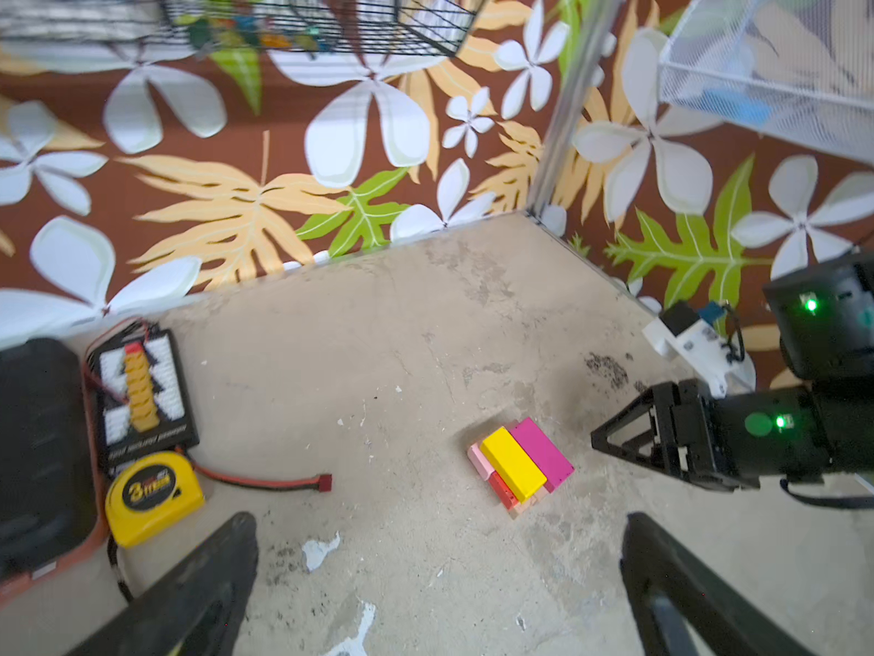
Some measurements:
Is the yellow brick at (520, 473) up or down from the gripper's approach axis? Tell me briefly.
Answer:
Move the gripper down.
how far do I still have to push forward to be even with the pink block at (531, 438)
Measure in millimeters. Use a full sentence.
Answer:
The approach depth from the fingertips to the pink block at (531, 438) is about 205 mm.
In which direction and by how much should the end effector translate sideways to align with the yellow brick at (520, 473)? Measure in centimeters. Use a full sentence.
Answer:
Laterally, the yellow brick at (520, 473) lies away from the gripper tips by 7.4 cm right.
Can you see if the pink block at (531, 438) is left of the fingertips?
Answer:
Nope
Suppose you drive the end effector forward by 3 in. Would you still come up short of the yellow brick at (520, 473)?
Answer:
Yep
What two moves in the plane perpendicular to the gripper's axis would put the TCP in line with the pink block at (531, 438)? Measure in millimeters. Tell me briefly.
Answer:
Move the gripper 90 mm right and 158 mm down.
